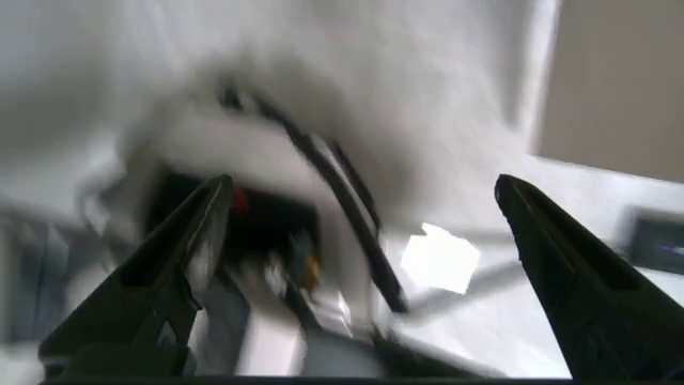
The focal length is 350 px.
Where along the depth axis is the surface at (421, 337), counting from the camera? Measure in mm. 798 millimetres
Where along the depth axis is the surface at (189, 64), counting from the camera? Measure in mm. 788 millimetres
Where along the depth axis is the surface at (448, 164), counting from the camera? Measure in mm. 719 millimetres
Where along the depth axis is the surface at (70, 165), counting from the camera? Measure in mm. 770 millimetres
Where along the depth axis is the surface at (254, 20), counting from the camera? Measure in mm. 752 millimetres
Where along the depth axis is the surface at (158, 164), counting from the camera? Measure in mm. 830 millimetres
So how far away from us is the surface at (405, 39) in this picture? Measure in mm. 708 millimetres
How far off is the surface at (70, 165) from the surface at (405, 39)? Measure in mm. 777 millimetres
